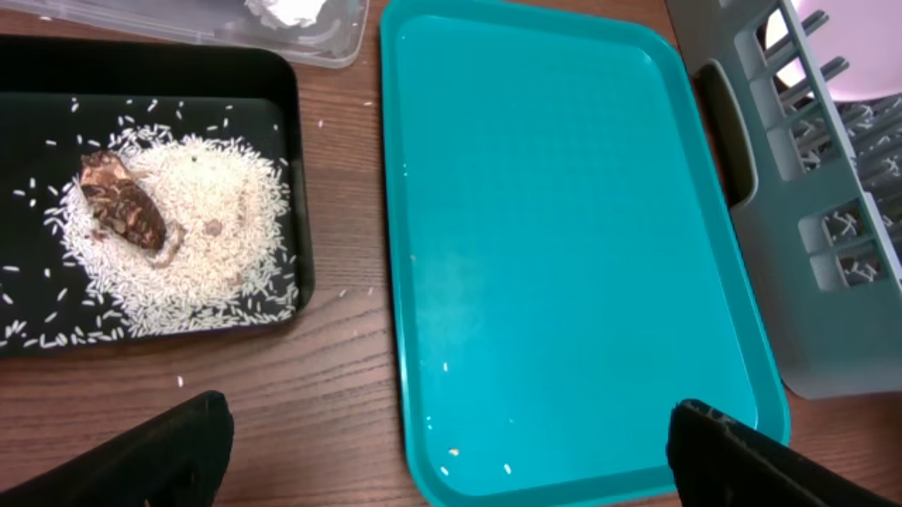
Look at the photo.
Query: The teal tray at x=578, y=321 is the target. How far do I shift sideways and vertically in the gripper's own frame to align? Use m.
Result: The in-plane displacement from the gripper axis to the teal tray at x=578, y=321 amounts to 0.095 m to the right and 0.125 m down.
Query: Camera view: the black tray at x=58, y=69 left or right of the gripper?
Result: Left!
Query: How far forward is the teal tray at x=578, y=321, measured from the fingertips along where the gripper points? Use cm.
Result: Roughly 21.7 cm ahead of the tips.
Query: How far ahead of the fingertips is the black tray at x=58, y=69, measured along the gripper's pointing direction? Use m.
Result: 0.227 m or so.
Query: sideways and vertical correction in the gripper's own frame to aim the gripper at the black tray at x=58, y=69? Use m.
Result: It's 0.240 m to the left and 0.052 m up in the gripper's frame.
